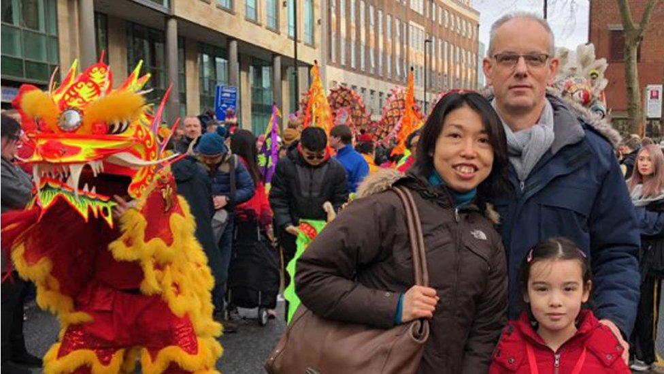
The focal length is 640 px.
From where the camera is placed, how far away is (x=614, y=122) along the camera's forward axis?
74.4 ft

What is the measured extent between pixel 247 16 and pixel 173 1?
719 centimetres

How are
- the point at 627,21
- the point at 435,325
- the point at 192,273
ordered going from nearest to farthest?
the point at 435,325, the point at 192,273, the point at 627,21

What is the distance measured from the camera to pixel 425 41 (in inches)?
2442

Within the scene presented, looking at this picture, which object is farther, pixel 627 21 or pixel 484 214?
pixel 627 21

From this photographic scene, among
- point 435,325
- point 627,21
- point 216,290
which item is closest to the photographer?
point 435,325

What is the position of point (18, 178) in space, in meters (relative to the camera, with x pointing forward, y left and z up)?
(4.61, 2.25, 0.06)

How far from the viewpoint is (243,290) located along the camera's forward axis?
6398 millimetres

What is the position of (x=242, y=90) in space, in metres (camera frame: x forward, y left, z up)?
(33.12, 4.61, 4.94)

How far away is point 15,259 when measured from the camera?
10.8 feet

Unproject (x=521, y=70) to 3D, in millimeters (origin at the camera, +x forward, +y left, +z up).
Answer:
(2195, -647, 397)

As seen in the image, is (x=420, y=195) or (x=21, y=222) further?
(x=21, y=222)

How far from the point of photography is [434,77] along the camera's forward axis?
2911 inches

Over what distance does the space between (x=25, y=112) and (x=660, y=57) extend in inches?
1402

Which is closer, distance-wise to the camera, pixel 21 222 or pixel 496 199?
pixel 496 199

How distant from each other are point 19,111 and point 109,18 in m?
20.6

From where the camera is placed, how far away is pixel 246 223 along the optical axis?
6496 mm

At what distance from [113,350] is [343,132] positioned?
4700 millimetres

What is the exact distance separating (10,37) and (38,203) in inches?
610

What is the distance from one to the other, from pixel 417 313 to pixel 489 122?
0.65m

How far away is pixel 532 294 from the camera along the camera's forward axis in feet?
7.09

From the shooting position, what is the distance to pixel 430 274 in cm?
192

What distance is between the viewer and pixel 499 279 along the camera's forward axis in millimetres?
2055
